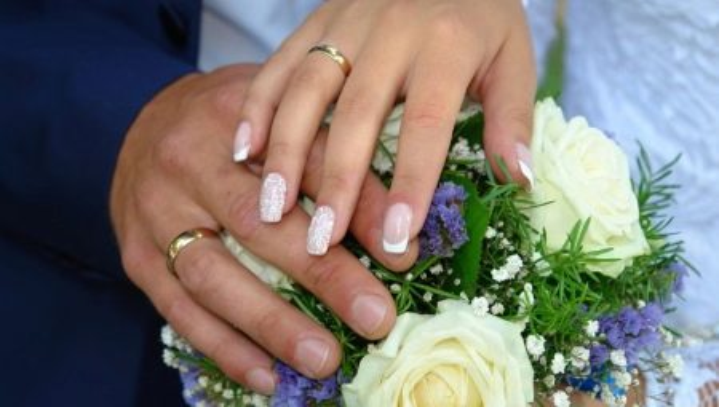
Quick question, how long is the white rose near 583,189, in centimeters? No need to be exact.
Around 7cm, longest side.
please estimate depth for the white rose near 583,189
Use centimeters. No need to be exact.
Roughly 52cm.
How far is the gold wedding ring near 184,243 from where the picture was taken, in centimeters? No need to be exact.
I'd say 56cm.
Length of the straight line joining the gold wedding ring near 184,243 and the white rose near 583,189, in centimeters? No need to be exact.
approx 17cm
